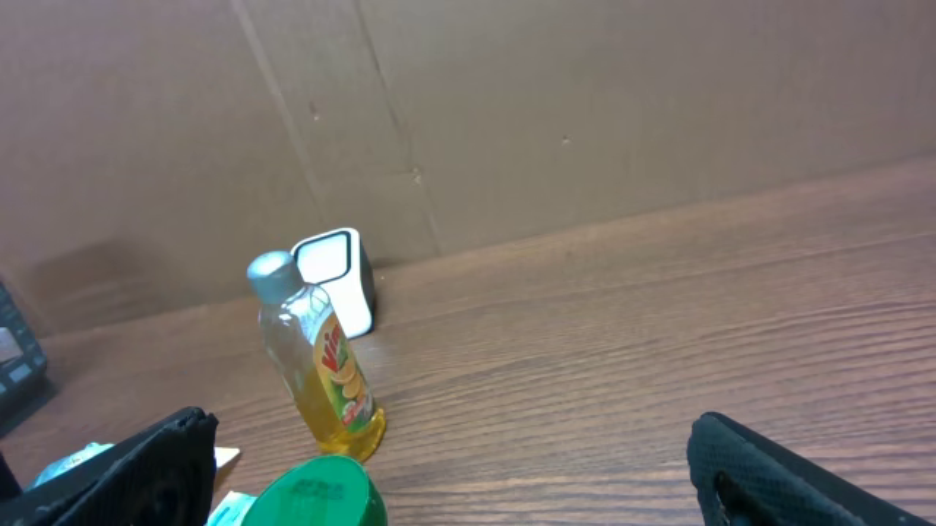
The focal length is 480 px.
Operator: If the image were displayed upside down on a monitor, which of the green-lidded jar at 323,496 or the bottle at 307,344 would a viewer see further down the screen?
[A] the green-lidded jar
[B] the bottle
Robot: [B]
Operator: To retreat from the bottle at 307,344, should a gripper at the image's centre head right or left in the picture?
[A] left
[B] right
Robot: [B]
Operator: If you spun the picture half a turn, which of the green-lidded jar at 323,496 or the bottle at 307,344 would sit higher in the frame?
[A] the bottle
[B] the green-lidded jar
Robot: [B]
